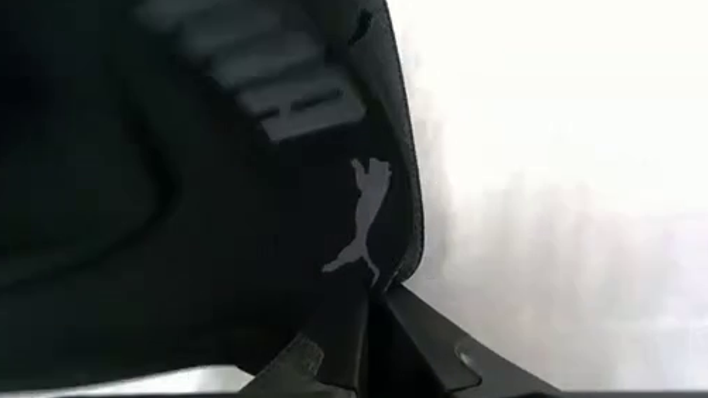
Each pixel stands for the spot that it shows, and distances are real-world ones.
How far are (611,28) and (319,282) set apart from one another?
12.0 centimetres

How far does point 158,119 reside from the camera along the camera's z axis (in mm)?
148

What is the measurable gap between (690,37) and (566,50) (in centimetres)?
3.5

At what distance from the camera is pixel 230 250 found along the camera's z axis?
144 millimetres

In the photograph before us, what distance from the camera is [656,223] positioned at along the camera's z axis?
5.52 inches

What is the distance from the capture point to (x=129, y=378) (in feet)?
0.47

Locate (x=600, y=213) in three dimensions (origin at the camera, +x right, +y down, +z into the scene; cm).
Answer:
(7.4, 0.5, 14.2)

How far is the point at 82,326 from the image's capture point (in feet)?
0.48

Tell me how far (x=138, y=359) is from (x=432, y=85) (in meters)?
0.13

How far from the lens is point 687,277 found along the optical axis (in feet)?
0.45

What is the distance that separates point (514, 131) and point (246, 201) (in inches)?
3.44

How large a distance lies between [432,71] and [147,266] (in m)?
0.11

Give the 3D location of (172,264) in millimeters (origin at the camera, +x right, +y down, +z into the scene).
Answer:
(-60, 22, 146)

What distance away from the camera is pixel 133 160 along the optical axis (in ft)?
0.49

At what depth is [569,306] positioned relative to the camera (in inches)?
5.48

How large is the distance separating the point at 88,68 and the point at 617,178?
0.17 m

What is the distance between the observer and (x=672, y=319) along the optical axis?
13.6 cm

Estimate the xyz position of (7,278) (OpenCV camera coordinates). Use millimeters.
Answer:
(-120, 28, 149)
